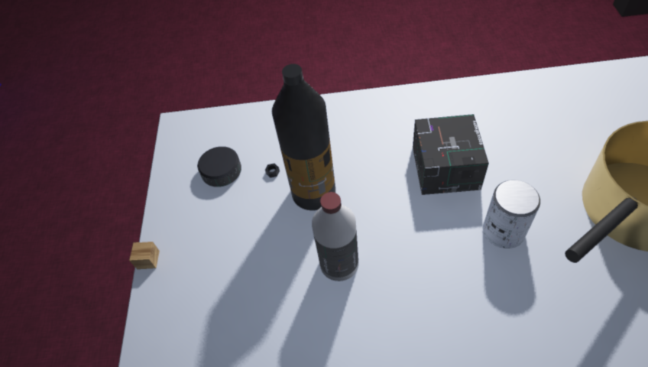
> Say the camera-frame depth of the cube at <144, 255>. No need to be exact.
Approx. 890 mm
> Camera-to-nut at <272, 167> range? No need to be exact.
Approx. 1023 mm
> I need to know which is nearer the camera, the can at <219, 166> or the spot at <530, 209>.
The spot at <530, 209>
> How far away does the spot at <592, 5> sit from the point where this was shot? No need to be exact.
Approx. 2294 mm
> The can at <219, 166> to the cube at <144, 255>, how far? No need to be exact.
Approx. 225 mm
